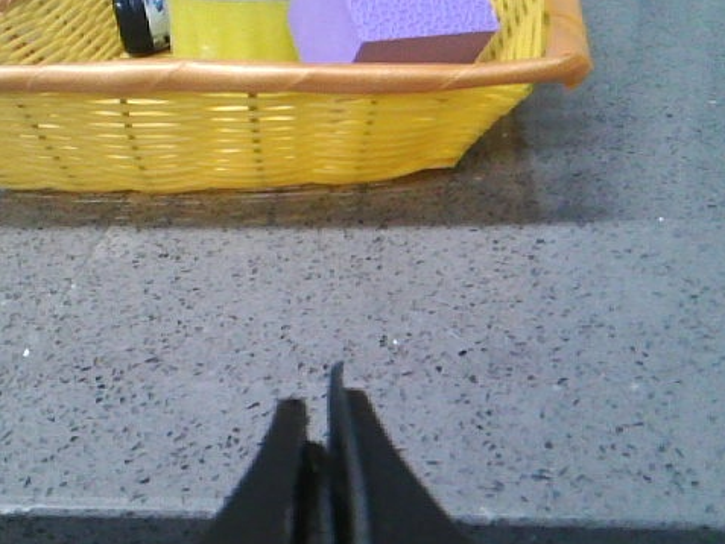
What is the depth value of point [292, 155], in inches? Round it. Depth: 11in.
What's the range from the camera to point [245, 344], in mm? It's 230mm away.
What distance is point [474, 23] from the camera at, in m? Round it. The camera is 0.29m from point [474, 23].
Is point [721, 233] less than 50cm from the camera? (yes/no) Yes.
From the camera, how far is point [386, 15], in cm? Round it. 28cm or so.
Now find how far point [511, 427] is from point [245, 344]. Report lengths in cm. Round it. Roughly 8cm.
